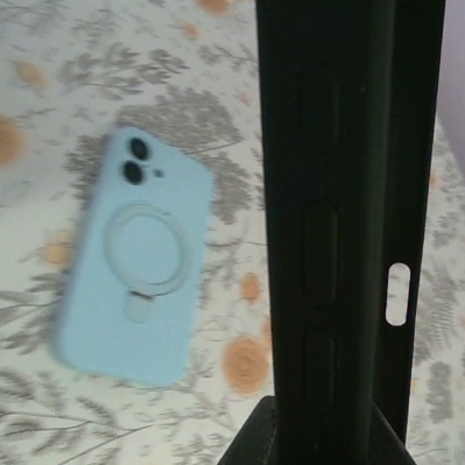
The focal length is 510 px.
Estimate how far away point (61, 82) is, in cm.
30.0
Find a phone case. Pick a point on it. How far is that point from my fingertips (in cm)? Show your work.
Where the fingertips would meet: at (318, 423), depth ≈ 9.5 cm
Phone case: at (129, 297), depth ≈ 28.1 cm
Forward = object depth - fingertip depth = 28.1 - 9.5 = 18.6 cm
Right of the fingertips ≈ -10.1 cm
Down from the fingertips ≈ -0.3 cm
Distance = √(forward² + right² + down²) = √(18.6² + (-10.1)² + (-0.3)²) = 21.2 cm
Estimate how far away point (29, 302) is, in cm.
25.3
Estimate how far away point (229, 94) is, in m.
0.408
